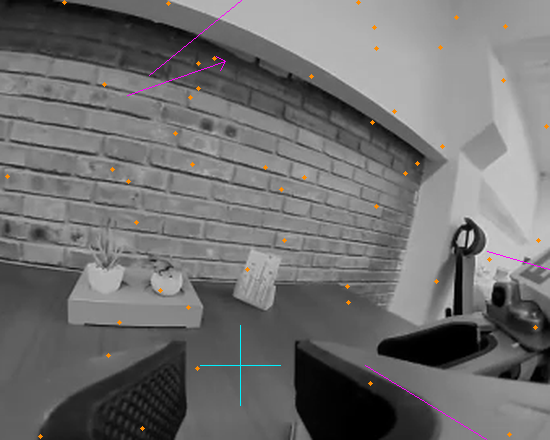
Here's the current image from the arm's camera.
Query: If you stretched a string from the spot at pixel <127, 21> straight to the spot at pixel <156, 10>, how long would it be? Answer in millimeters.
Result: 113
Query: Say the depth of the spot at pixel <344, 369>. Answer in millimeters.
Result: 64
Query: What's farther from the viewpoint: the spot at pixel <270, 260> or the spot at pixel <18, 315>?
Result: spot at pixel <270, 260>
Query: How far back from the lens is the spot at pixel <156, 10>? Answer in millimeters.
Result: 429
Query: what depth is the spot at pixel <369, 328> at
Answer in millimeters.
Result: 603
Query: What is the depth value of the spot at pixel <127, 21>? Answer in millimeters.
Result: 464
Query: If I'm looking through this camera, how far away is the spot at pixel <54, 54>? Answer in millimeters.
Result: 388
